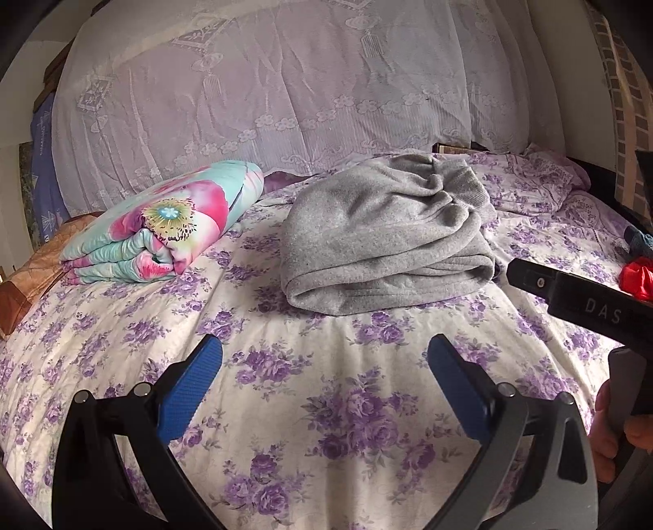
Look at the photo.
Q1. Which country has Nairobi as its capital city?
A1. Nairobi is the capital city of Kenya.

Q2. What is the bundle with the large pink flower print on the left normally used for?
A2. It is normally used as a cover to keep someone warm while they sleep or rest.

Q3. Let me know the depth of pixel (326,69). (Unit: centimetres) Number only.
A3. 48.9

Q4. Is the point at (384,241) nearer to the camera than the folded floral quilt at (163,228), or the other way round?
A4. point at (384,241)

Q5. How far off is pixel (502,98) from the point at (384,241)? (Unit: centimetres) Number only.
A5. 69.3

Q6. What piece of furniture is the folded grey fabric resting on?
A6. A bed

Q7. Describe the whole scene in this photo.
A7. A colorful floral bundle and a folded grey cloth lie on a bed with a purple-flowered sheet, and a pale lilac cloth hangs behind them. Dark gripper jaws with blue pads reach in from the bottom, and a hand holds a black device at the right.

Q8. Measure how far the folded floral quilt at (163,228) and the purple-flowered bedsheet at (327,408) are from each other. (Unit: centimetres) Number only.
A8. 28.1

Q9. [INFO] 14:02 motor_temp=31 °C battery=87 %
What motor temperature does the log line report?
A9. 31 °C

